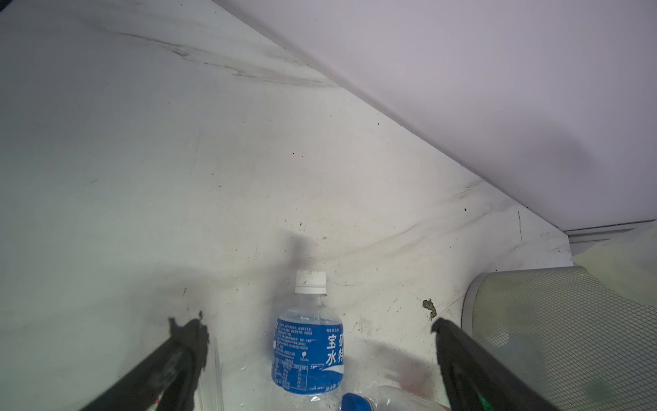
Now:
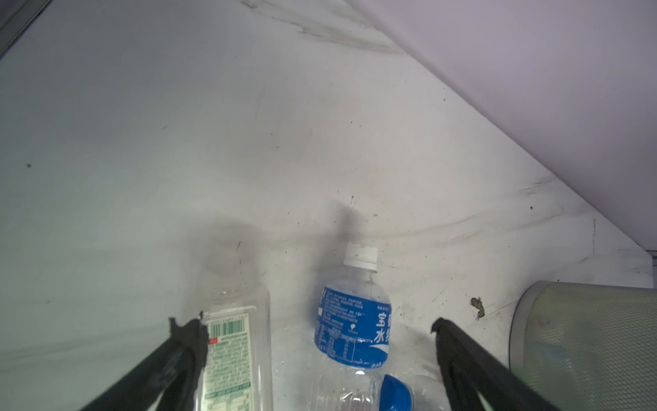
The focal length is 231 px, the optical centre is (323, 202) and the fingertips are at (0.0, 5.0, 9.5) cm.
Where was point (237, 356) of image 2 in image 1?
out of view
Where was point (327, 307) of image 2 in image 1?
[279, 338]
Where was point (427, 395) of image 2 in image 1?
[391, 405]
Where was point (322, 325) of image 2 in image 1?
[276, 358]
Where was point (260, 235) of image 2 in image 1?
[208, 276]
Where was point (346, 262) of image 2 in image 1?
[296, 290]
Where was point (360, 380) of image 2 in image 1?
[316, 406]
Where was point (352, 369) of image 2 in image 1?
[307, 397]
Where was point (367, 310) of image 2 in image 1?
[316, 335]
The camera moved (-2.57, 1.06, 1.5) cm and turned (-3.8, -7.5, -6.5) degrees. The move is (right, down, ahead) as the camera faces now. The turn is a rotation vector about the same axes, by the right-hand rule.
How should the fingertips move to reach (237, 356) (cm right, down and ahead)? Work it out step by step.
Match in image 1: out of view, so can't triangulate
Estimated depth ≈ 14.8 cm
Right of the camera ≈ -5.5 cm
Down from the camera ≈ 9.2 cm
From the fingertips = (right, down, depth) - fingertips = (-5.5, 9.2, 14.8) - (0.0, 5.0, 9.5) = (-5.5, 4.2, 5.3) cm
Between the fingers? no
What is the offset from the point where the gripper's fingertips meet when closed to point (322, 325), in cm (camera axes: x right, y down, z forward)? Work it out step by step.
Match in image 1: (276, 358)
Lens distortion: small
With the camera's turn undone = (276, 358) rotated by (3.8, 7.5, 6.5) degrees = (293, 329)
Shift in x = 293 - 322 = -29 px
Pixels from centre = 293 - 323 = -30 px
Depth = (focal length × move right - pixels from centre × move ahead) / shift = (231 × (-2.57) - (-30) × 1.5) / (-29) = (-593.67 - (-45)) / (-29) = -548.67 / (-29) = 18.9 cm
Right of the camera ≈ -0.1 cm
Down from the camera ≈ 9.4 cm
From the fingertips = (right, down, depth) - fingertips = (-0.1, 9.4, 18.9) - (0.0, 5.0, 9.5) = (-0.1, 4.4, 9.4) cm
Between the fingers? no
